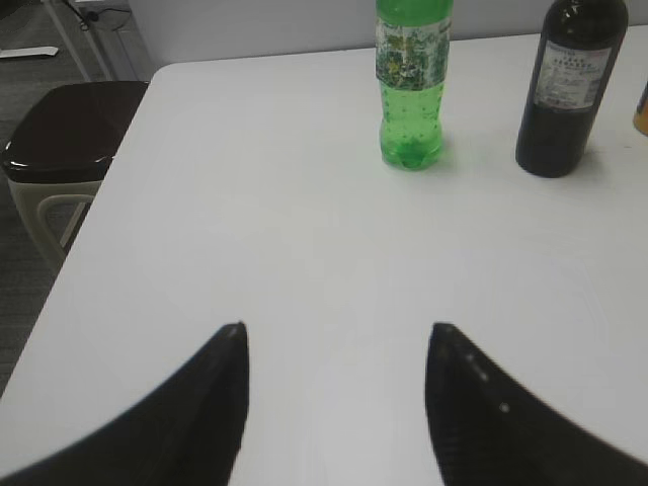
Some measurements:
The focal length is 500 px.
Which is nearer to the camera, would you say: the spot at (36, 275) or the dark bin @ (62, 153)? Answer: the dark bin @ (62, 153)
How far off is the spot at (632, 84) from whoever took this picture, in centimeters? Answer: 51cm
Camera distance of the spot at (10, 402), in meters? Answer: 0.33m
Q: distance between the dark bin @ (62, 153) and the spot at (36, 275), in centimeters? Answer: 63cm
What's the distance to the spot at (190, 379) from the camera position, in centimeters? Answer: 9cm
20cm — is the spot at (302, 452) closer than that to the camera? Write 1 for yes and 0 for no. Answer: 0
